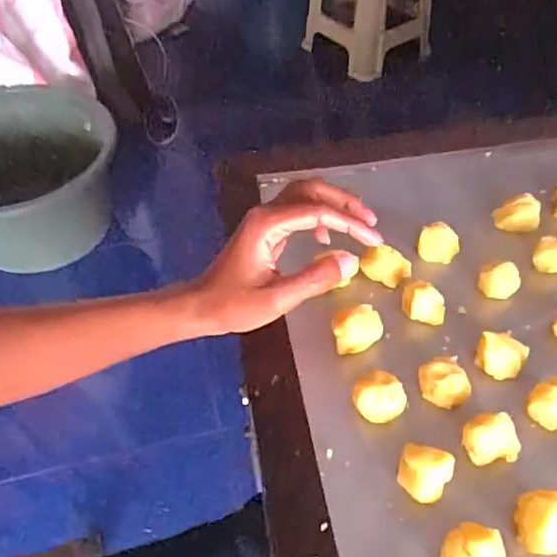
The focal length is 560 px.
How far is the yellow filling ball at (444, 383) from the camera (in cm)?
38.7
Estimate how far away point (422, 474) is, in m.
0.330
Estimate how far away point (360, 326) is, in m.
0.396
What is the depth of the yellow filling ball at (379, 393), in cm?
37.5
